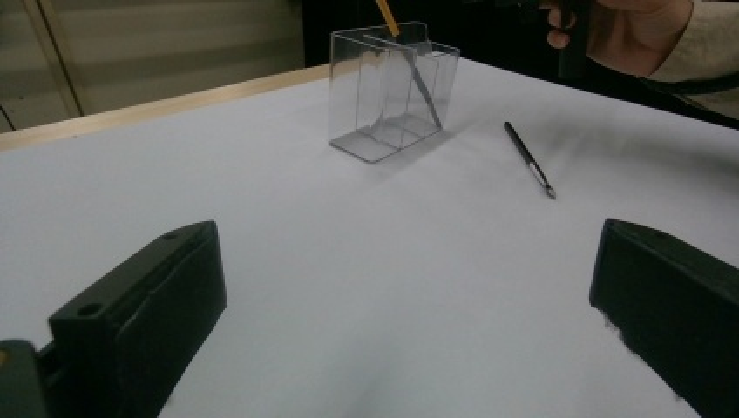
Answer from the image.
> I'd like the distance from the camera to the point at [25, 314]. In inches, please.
7.3 in from the camera.
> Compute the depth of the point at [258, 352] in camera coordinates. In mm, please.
Looks like 181 mm.
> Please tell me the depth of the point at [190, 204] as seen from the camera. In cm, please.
The depth is 26.9 cm.
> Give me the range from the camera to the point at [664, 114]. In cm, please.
I'd estimate 54.0 cm.
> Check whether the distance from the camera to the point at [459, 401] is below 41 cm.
yes
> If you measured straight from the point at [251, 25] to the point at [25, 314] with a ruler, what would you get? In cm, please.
Best guess: 170.4 cm.
